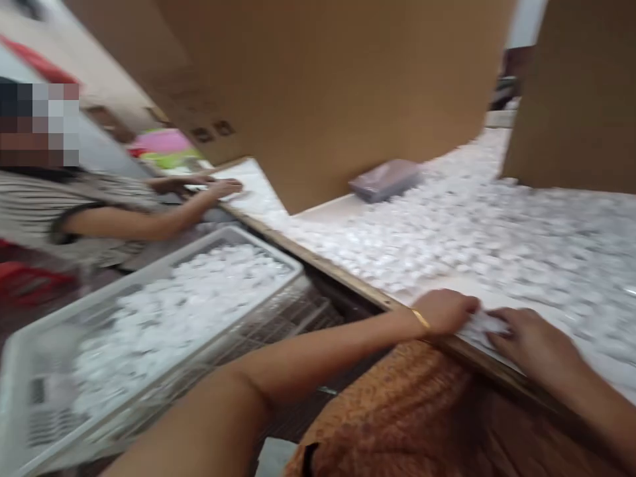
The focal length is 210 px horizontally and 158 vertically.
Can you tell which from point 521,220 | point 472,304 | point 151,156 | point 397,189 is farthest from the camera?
point 151,156

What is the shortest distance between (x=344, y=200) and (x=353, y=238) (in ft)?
0.665

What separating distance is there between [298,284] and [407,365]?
0.343 m

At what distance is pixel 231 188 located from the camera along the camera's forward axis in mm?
814

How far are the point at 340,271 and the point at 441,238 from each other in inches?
9.41

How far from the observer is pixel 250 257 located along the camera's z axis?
753 mm

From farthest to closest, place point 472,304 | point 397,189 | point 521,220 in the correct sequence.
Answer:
point 397,189 > point 521,220 > point 472,304

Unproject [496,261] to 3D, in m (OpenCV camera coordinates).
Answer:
(0.339, 0.057, 0.357)

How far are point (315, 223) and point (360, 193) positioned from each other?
0.175m

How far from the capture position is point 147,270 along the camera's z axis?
0.754m

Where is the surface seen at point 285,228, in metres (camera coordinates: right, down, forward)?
(-0.089, -0.039, 0.613)

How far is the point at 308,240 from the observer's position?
0.544m

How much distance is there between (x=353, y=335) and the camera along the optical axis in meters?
0.248

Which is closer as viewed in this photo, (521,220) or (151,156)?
(521,220)

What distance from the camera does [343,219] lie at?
57.6cm

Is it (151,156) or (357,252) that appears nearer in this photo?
(357,252)

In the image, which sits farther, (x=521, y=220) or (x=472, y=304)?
(x=521, y=220)

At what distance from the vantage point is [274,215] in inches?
26.10

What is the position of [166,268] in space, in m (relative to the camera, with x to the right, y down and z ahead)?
(-0.492, 0.128, 0.767)

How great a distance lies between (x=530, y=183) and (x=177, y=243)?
1.173 m

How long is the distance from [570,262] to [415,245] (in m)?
0.267

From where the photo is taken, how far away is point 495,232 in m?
0.391

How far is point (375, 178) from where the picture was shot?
59.7 centimetres
